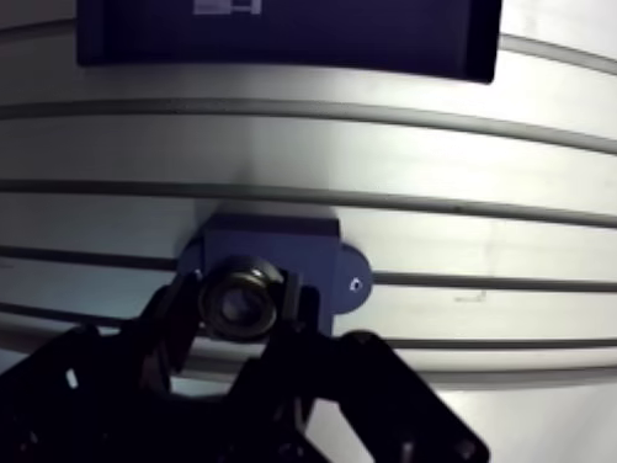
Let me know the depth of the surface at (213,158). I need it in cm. I'd estimate 26.1 centimeters.
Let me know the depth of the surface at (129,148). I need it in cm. I'd estimate 26.0 centimeters.
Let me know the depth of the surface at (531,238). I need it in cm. I'd estimate 27.4 centimeters.
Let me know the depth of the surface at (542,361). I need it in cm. I'd estimate 31.4 centimeters.
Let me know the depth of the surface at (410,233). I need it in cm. I'd estimate 27.6 centimeters.
